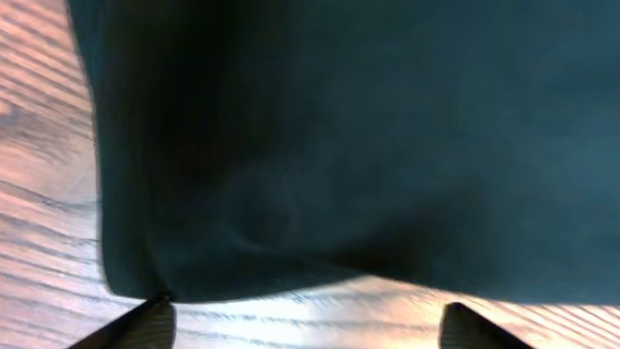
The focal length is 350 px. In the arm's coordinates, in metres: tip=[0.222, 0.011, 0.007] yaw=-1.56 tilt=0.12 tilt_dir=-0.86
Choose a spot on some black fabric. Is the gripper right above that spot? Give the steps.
Black fabric: at (401, 139)
Spot straight below the gripper: (301, 278)
Gap right in the picture: about 0.028 m
Gap up in the picture: about 0.045 m
Picture right, in the arm's axes = (cos(yaw), sin(yaw)) = (cos(-1.56), sin(-1.56)) = (0.011, -1.000)
Picture up, in the arm's axes = (-sin(yaw), cos(yaw)) = (1.000, 0.011)
Move = gap right * picture right + gap up * picture up = 0.028 * (0.011, -1.000) + 0.045 * (1.000, 0.011) = (0.045, -0.028) m
New position = tip + move = (0.222, 0.011) + (0.045, -0.028) = (0.267, -0.017) m
Distance to move = sqrt(0.045^2 + (-0.028)^2) = 0.053 m
Lined up (within 0.02 m)? 0.053 >= 0.02, so no
